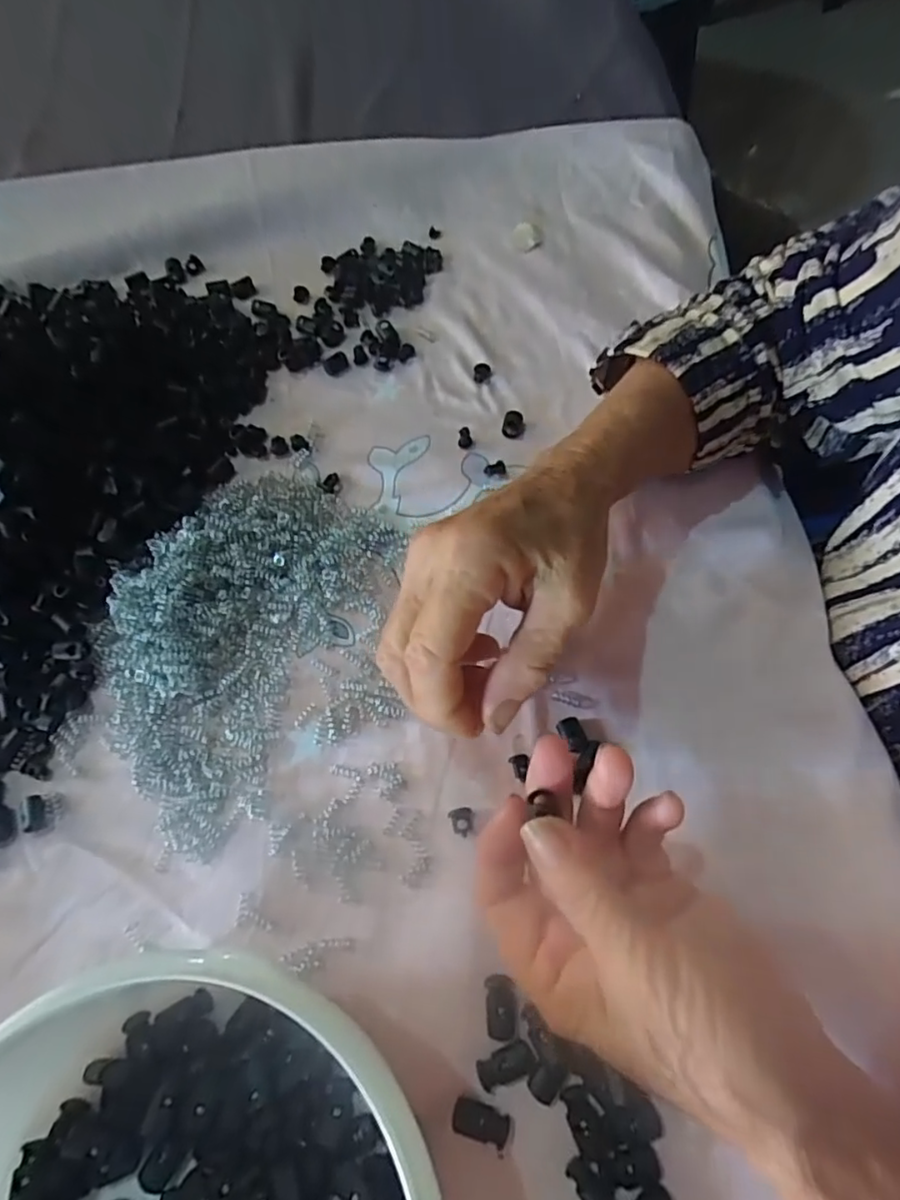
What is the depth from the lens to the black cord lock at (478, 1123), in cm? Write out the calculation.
Opposite edges: (452, 1110), (510, 1134)
Actual size across the line of sight ≈ 2.3 cm
Size in the image = sqrt((510 - 452)^2 + (1134 - 1110)^2) = 63 px
Focal length ≈ 600 px
Distance from the camera = focal length * actual size / size in the image = 600 * 2.3 / 63 = 21.9 cm
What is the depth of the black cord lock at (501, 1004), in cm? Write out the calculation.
Opposite edges: (500, 974), (503, 1043)
Actual size across the line of sight ≈ 2.7 cm
Size in the image = sqrt((503 - 500)^2 + (1043 - 974)^2) = 69 px
Distance from the camera = focal length * actual size / size in the image = 600 * 2.7 / 69 = 23.5 cm
